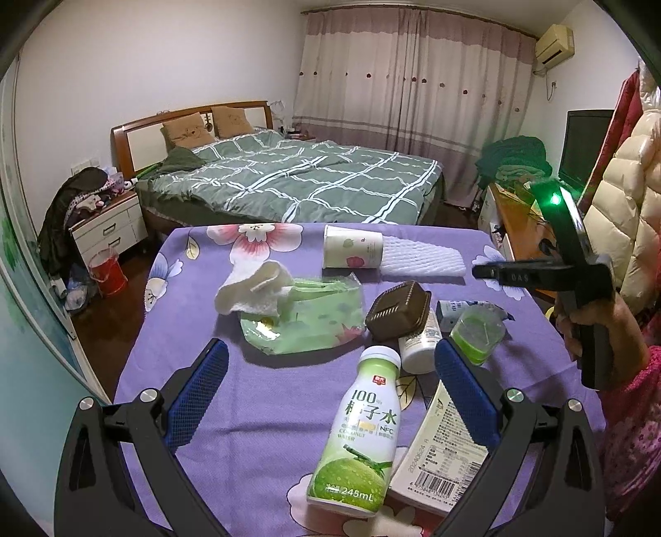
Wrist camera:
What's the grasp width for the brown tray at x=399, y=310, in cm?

approx. 7.6 cm

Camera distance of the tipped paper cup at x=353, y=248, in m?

approx. 0.354 m

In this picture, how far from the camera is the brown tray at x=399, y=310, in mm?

approx. 240 mm

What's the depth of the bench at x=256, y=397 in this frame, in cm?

approx. 21.4 cm

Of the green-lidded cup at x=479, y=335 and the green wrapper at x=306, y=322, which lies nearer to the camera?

the green-lidded cup

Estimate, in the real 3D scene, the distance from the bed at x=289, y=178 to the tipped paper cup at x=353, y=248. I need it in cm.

approx. 103.6 cm

